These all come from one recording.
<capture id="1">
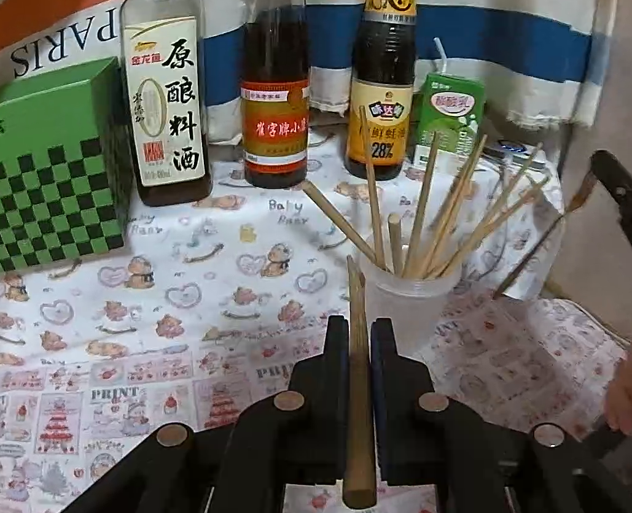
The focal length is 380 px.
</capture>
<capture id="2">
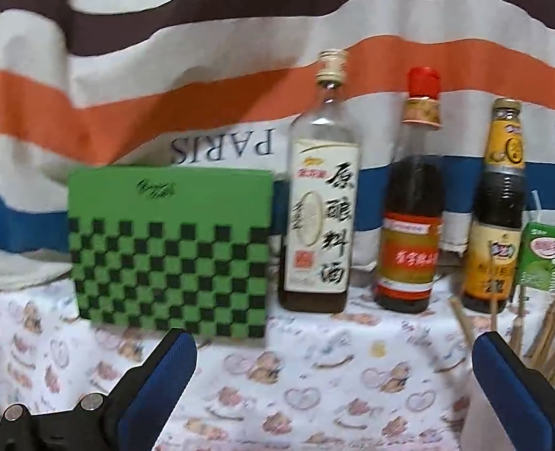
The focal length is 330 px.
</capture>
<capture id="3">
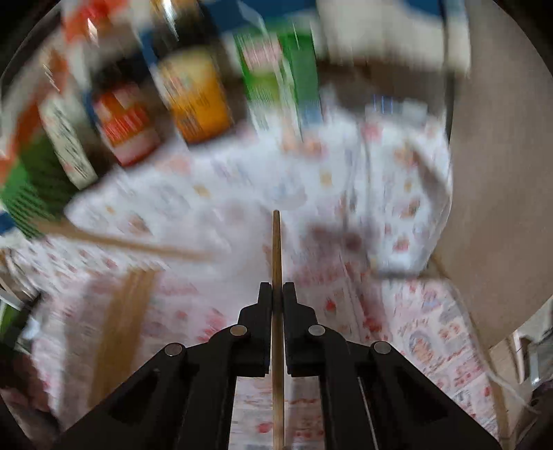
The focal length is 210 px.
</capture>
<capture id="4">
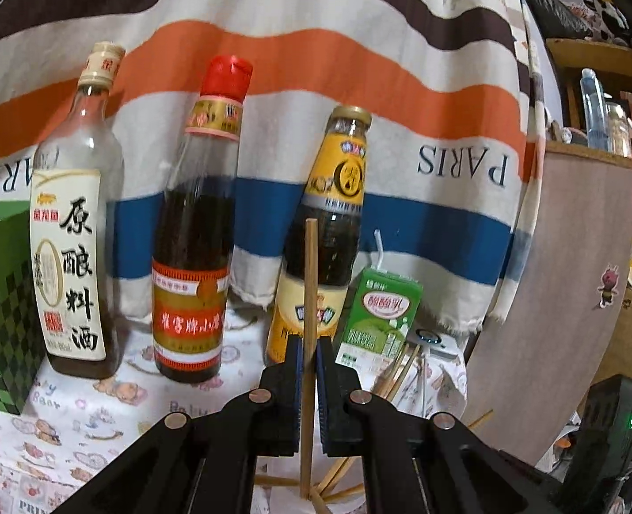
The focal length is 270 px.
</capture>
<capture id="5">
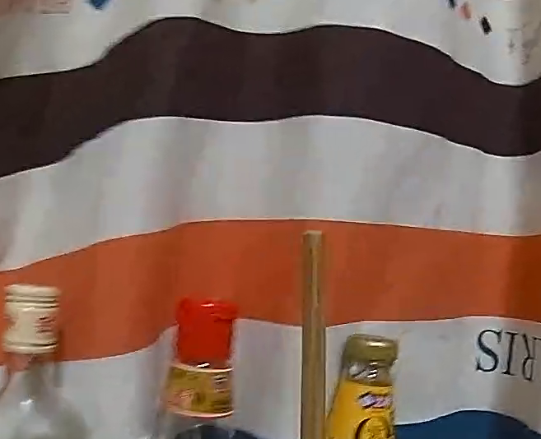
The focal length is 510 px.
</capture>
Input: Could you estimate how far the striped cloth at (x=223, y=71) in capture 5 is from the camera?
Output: approx. 31.6 centimetres
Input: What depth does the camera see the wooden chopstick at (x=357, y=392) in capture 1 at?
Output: approx. 9.6 centimetres
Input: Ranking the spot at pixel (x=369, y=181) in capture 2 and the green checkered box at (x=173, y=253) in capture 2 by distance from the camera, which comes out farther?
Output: the spot at pixel (x=369, y=181) in capture 2
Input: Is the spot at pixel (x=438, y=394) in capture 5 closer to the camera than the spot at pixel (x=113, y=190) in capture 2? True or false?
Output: false
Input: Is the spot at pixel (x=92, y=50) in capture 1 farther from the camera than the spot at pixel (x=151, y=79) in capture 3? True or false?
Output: true
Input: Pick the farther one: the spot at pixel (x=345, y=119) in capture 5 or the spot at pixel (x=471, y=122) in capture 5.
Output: the spot at pixel (x=471, y=122) in capture 5
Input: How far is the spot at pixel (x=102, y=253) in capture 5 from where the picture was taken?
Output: approx. 27.4 centimetres
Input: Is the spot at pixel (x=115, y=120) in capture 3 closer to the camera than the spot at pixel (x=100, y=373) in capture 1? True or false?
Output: true
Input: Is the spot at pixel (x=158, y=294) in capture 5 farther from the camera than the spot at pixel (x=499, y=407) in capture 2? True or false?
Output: true
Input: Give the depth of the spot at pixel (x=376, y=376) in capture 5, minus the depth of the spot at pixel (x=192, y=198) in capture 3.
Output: 7.2 centimetres
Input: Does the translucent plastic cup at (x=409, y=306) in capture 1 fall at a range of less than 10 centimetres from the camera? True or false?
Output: false
